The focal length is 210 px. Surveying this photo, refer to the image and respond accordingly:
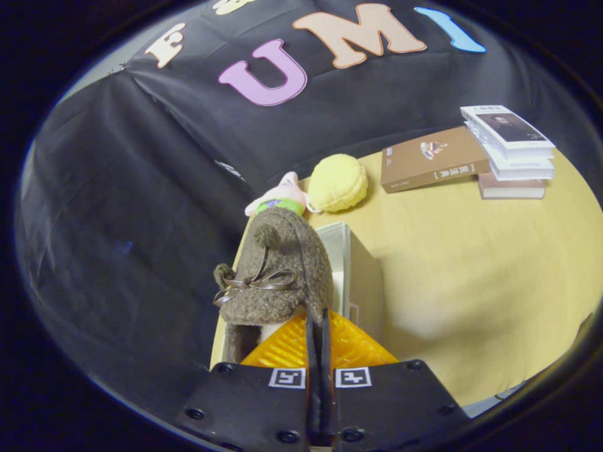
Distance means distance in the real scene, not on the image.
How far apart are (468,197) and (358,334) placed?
17.17 inches

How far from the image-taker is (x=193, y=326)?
1.885 ft

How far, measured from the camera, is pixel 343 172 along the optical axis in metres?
0.486

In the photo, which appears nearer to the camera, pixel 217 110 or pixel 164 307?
pixel 164 307

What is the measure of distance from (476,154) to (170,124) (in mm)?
1089

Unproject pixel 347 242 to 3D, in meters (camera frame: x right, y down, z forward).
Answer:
(0.058, 0.024, 0.259)

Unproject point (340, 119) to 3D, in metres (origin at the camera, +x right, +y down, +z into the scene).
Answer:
(0.139, -0.469, 0.680)

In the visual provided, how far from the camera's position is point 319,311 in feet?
0.413

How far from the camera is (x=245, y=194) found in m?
0.990

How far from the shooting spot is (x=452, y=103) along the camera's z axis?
0.457 metres

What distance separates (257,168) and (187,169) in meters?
0.338

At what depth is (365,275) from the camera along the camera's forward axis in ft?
0.915

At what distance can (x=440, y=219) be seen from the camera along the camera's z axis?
36.1 centimetres

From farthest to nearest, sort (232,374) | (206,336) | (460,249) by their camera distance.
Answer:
(206,336)
(460,249)
(232,374)

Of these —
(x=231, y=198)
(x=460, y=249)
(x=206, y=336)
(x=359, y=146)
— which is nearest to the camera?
(x=460, y=249)

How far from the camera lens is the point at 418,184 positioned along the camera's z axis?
42.3 centimetres

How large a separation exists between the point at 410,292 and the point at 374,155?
50.6cm

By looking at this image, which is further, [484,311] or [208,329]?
[208,329]

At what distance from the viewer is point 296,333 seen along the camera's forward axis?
108 mm

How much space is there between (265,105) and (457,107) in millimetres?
737

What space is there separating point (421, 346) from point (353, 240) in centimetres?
25.0

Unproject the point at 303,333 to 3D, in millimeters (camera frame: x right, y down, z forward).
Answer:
(0, 74, 108)

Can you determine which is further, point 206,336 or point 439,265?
point 206,336
